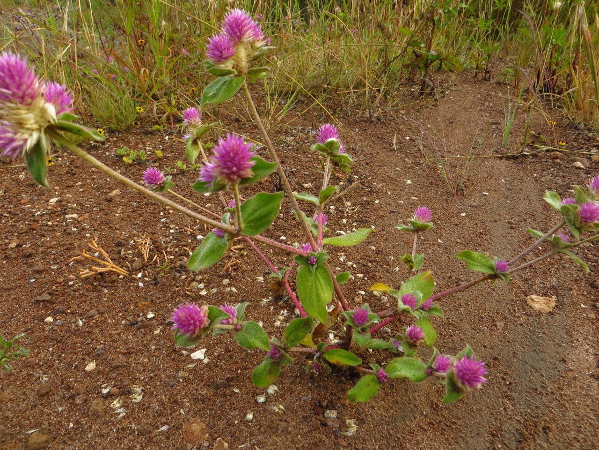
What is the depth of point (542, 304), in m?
0.37
